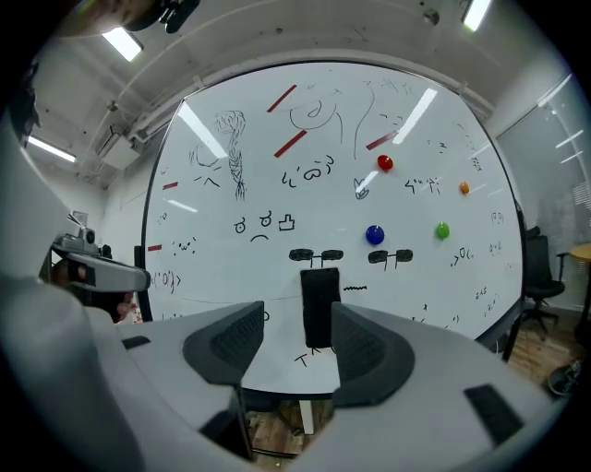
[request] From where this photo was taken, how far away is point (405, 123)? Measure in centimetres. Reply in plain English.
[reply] From the viewpoint of this photo, point (405, 123) is 21.9 centimetres away.
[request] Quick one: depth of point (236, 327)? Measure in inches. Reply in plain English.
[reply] The distance from the camera to point (236, 327) is 2.4 inches.
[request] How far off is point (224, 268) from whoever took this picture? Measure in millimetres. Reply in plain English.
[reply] The z-distance from the camera to point (224, 268) is 219 millimetres.
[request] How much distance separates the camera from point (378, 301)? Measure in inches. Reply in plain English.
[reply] The camera sees point (378, 301) at a depth of 7.4 inches.
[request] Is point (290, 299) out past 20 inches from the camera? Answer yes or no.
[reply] No.
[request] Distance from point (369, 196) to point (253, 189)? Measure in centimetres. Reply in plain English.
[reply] The estimated distance from point (369, 196) to point (253, 189) is 19.7 centimetres.
